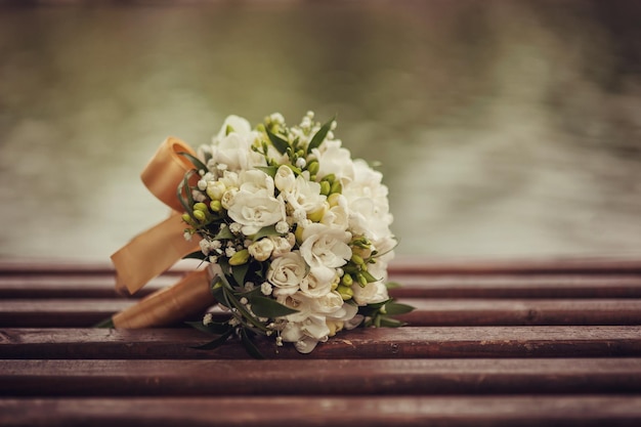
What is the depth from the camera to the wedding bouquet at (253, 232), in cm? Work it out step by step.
Edges: (114, 253), (394, 253)
Real span across the view: about 20.9 cm
Span in pixels = 394 - 114 = 280 px
Focal length: about 1270 px
Depth = focal length * real span / span in pixels = 1270 * 20.9 / 280 = 94.8 cm
